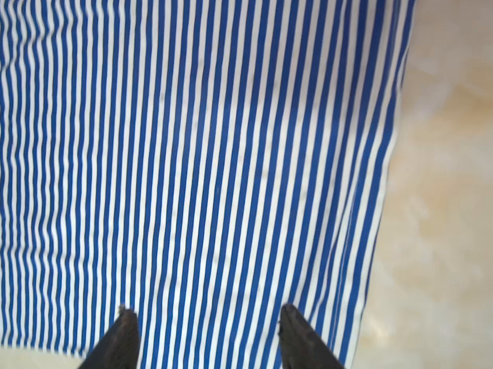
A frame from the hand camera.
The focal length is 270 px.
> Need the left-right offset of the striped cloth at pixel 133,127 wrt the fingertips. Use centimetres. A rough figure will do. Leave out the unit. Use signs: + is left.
6
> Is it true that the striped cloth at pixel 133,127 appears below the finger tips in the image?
no
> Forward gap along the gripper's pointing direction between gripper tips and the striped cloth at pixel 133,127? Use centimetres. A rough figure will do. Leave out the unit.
14
